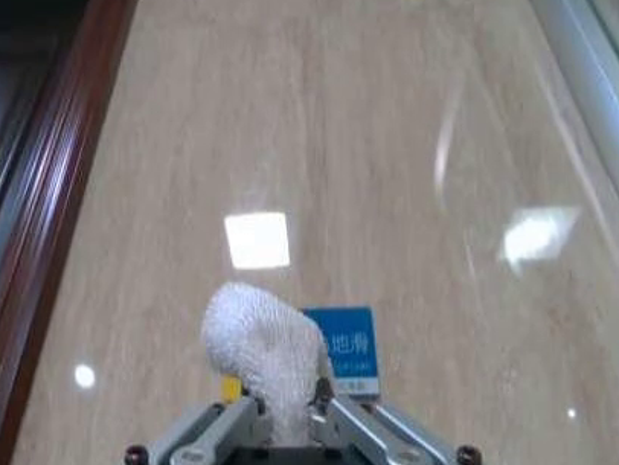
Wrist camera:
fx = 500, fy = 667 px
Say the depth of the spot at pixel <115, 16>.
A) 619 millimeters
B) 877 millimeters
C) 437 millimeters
A
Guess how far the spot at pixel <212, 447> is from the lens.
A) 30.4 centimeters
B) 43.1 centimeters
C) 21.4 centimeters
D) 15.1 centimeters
D
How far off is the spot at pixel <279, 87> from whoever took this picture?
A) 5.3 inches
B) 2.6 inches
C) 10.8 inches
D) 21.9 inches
D
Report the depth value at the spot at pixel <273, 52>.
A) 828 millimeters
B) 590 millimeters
B
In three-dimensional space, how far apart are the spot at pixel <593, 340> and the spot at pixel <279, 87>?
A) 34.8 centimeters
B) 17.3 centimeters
A
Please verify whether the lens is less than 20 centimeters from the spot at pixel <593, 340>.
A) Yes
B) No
B
